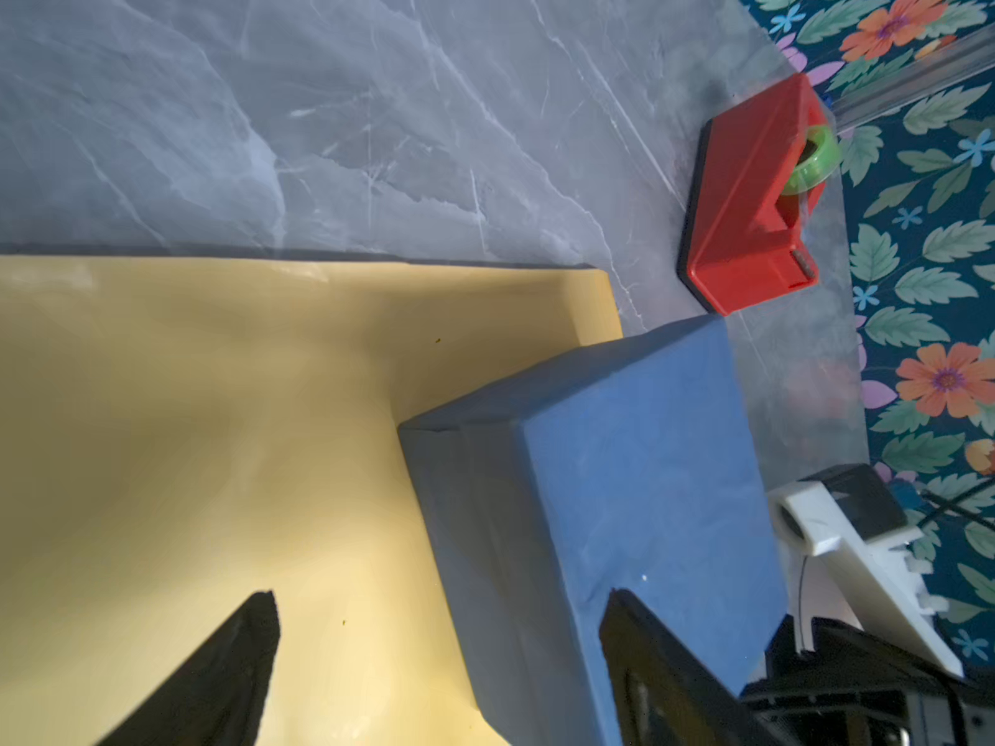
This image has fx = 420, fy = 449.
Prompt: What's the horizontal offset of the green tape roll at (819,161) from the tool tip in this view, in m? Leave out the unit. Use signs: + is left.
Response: -0.259

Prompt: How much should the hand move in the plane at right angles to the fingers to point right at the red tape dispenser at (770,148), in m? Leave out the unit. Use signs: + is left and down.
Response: [-0.230, -0.091]

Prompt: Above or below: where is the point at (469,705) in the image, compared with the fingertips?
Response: below

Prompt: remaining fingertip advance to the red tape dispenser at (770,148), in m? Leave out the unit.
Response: 0.264

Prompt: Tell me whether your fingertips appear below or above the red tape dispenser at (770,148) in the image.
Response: below

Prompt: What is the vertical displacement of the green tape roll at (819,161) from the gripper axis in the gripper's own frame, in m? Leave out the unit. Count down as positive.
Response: -0.083

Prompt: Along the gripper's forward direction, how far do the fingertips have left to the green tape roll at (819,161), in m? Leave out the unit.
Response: 0.252

